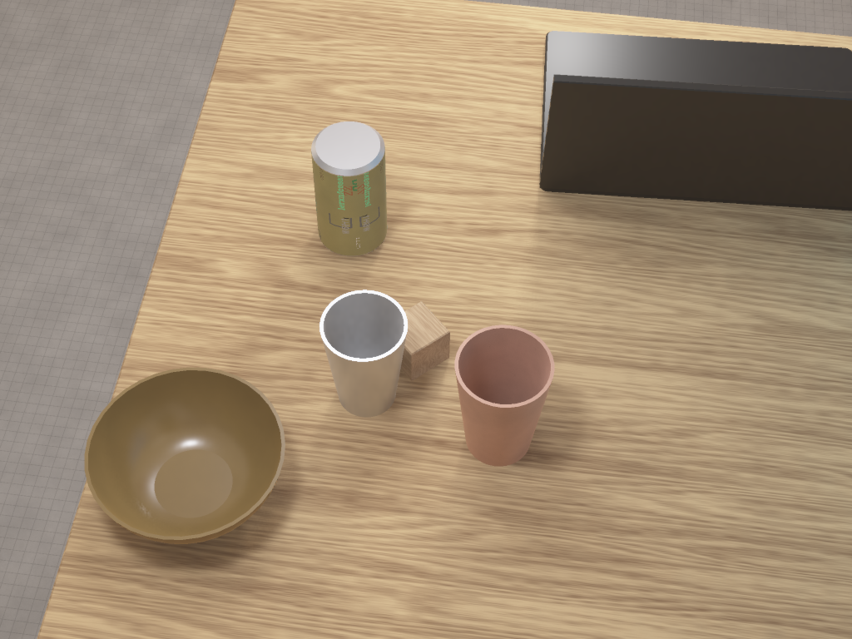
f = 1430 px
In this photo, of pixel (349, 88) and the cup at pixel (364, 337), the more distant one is pixel (349, 88).
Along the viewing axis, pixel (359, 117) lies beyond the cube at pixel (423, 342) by 0.22 m.
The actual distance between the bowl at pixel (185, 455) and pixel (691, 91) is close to 0.53 m.
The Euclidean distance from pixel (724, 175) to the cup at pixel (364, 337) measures 0.38 m.
